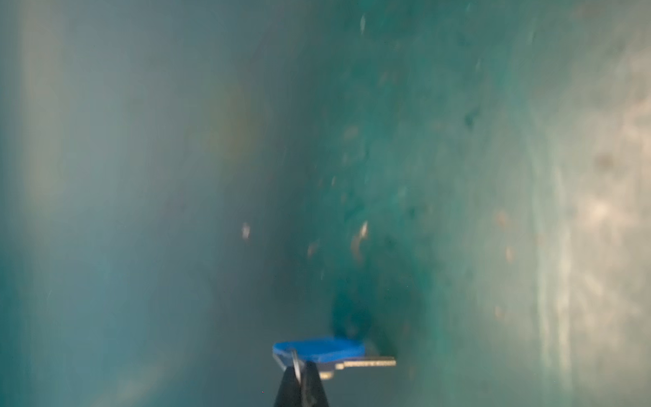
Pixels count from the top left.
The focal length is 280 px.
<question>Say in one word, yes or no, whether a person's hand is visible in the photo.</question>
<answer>No</answer>
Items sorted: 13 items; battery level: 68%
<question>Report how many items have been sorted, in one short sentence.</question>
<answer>13 items have been sorted.</answer>
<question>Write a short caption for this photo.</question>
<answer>Blue-headed key at a gripper's tip</answer>
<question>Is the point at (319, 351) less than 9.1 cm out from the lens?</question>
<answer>no</answer>
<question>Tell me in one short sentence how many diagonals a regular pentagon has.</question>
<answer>A regular pentagon has five diagonals.</answer>
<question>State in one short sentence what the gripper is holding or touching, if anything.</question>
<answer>The gripper appears to be holding a key with a blue head by a small metal ring.</answer>
